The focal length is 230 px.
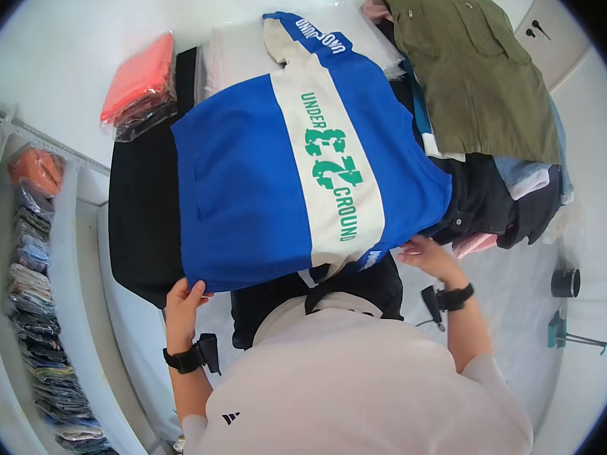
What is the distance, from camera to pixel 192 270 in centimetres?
34.7

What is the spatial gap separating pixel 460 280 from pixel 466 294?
2.8 centimetres

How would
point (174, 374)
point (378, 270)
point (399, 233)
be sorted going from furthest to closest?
point (378, 270) > point (399, 233) > point (174, 374)

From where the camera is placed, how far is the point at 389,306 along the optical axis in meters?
0.472

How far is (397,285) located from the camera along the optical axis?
53.1 centimetres

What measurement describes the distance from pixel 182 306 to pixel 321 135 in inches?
14.39

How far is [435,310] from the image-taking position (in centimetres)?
36.7

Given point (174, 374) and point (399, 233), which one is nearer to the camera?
point (174, 374)

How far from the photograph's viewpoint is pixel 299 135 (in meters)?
0.375

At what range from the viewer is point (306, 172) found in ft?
1.205

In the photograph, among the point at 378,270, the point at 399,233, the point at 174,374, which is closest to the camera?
the point at 174,374

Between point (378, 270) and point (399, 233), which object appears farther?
point (378, 270)

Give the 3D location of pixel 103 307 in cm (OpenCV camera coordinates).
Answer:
(-113.4, 44.5, 90.1)

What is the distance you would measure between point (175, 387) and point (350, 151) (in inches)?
19.62

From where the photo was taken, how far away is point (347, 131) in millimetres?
379

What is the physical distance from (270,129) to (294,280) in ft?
1.296

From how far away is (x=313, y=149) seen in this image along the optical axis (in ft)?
1.215

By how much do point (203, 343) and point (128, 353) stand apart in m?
0.995

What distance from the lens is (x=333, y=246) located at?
14.61 inches

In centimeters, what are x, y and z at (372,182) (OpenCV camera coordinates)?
(11.0, -7.2, 35.8)

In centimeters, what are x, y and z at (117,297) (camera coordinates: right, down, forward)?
(-92.9, 34.3, 85.7)

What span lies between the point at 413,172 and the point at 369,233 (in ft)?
0.421
